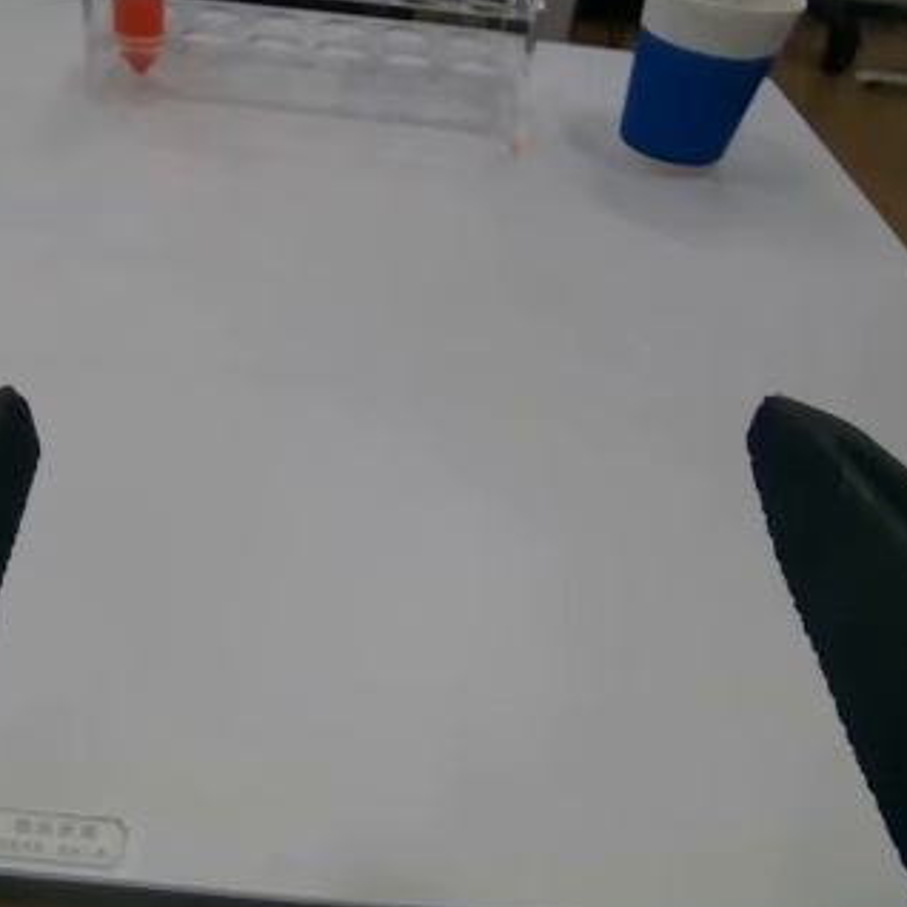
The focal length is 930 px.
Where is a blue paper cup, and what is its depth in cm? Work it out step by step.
Location: (720, 9)
Edges: (636, 52), (765, 76)
Size in pixels = sqrt((765 - 636)^2 + (76 - 52)^2) = 131 px
Physical size ≈ 6.5 cm
Depth = focal length * physical size / size in pixels = 930 * 6.5 / 131 = 46.1 cm
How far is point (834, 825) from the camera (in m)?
0.239
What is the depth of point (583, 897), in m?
0.220
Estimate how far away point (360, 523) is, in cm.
30.0
